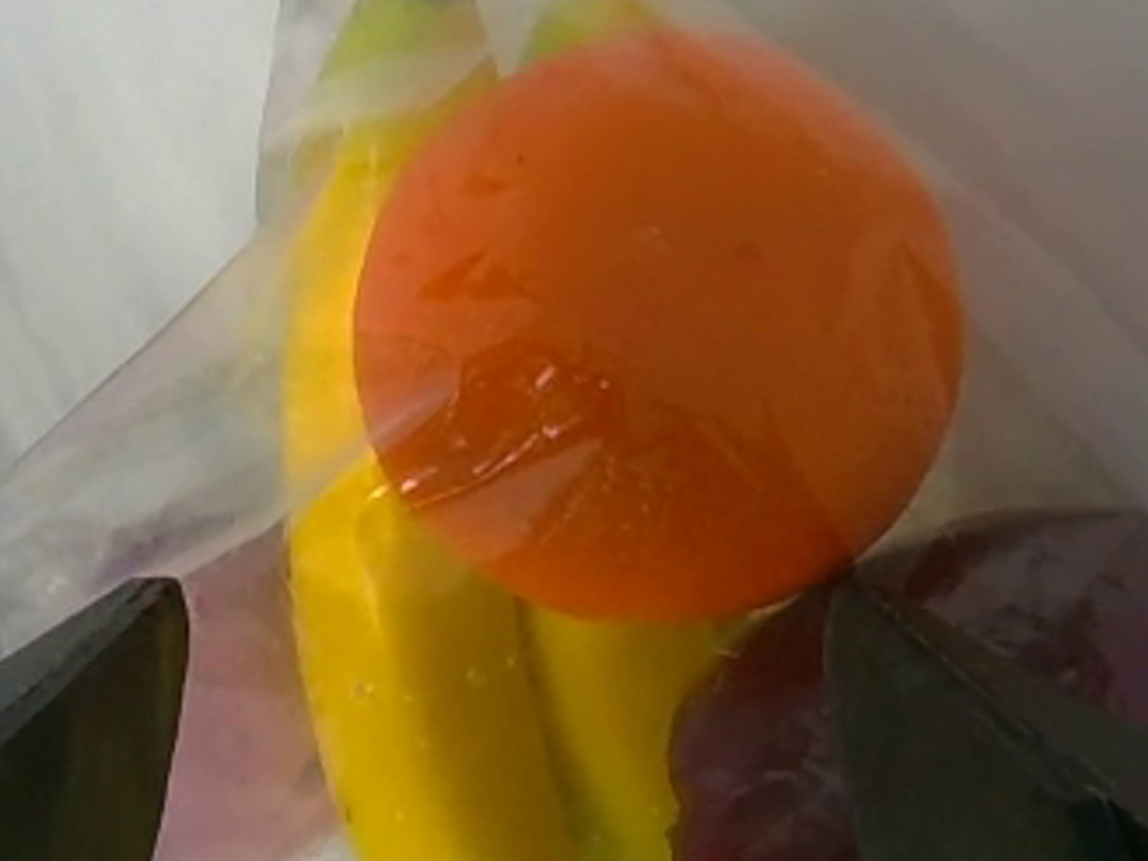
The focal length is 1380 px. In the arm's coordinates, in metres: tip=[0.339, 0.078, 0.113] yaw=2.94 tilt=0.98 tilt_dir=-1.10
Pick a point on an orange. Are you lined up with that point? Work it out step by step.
Orange: pixel (663, 309)
Where the gripper would land, going straight down: (512, 606)
Error right in the image ~ 0.013 m
Error up in the image ~ 0.032 m
Image right, in the arm's axes = (cos(yaw), sin(yaw)) = (cos(2.94), sin(2.94)) = (-0.980, 0.200)
Image up, in the arm's axes = (-sin(yaw), cos(yaw)) = (-0.200, -0.980)
Move = error right * image right + error up * image up = 0.013 * (-0.980, 0.200) + 0.032 * (-0.200, -0.980) = (-0.019, -0.029) m
Target = tip + move = (0.339, 0.078) + (-0.019, -0.029) = (0.320, 0.049) m
Length of the move = sqrt((-0.019)**2 + (-0.029)**2) = 0.035 m
Lined up (within 0.02 m)? 0.035 >= 0.02, so no
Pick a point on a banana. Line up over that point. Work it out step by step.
Banana: pixel (414, 645)
Where the gripper would land, going straight down: (512, 606)
Error right in the image ~ -0.020 m
Error up in the image ~ -0.010 m
Image right, in the arm's axes = (cos(yaw), sin(yaw)) = (cos(2.94), sin(2.94)) = (-0.980, 0.200)
Image up, in the arm's axes = (-sin(yaw), cos(yaw)) = (-0.200, -0.980)
Move = error right * image right + error up * image up = -0.020 * (-0.980, 0.200) + (-0.010) * (-0.200, -0.980) = (0.022, 0.006) m
Target = tip + move = (0.339, 0.078) + (0.022, 0.006) = (0.361, 0.084) m
Length of the move = sqrt(0.022**2 + 0.006**2) = 0.023 m
Lined up before the move (within 0.02 m)? 0.023 >= 0.02, so no
